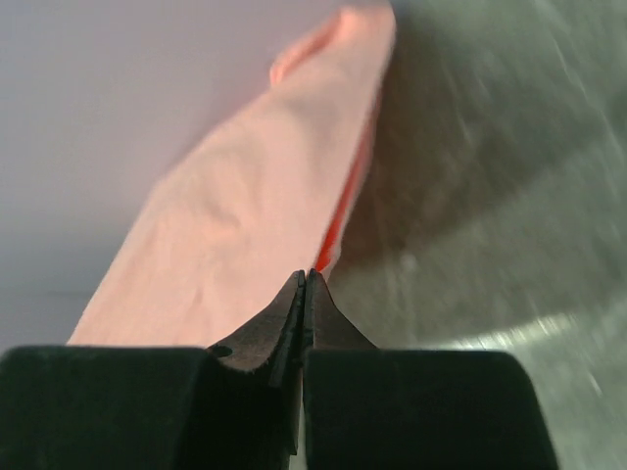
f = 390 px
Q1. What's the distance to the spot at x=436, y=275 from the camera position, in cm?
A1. The depth is 40.4 cm.

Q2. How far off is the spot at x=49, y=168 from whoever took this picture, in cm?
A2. 52.8 cm or so.

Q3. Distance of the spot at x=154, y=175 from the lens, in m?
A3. 0.587 m.

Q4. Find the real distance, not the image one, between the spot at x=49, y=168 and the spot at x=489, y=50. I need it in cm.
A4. Just about 57.7 cm.

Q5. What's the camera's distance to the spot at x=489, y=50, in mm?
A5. Approximately 397 mm.

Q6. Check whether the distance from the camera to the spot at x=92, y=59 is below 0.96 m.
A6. yes

